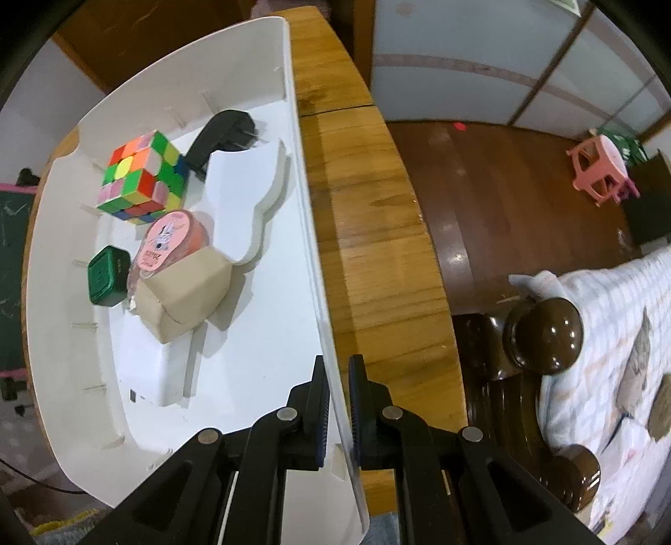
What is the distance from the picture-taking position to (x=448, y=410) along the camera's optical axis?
5.84 inches

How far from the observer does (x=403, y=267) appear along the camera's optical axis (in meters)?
0.159

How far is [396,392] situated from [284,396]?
7.0 cm

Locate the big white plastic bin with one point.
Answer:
(252, 59)

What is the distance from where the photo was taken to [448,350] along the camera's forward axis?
153 mm

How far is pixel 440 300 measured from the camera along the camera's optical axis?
0.156 metres

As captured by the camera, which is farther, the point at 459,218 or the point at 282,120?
the point at 459,218

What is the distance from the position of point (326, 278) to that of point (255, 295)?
0.047 metres

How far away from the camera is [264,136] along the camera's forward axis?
170 millimetres

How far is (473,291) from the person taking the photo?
79.3 cm

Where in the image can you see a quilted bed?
(608, 319)

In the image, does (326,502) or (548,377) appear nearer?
(326,502)

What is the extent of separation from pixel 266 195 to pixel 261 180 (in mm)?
11

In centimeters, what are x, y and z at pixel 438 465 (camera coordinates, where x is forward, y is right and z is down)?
(5.4, 2.6, 4.5)

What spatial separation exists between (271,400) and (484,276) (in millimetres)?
856

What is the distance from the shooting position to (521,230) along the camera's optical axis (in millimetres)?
810

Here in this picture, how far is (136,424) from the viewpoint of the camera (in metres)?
0.154

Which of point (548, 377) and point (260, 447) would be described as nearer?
point (260, 447)

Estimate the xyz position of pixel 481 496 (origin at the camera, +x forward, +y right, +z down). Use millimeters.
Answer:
(42, 35, 49)
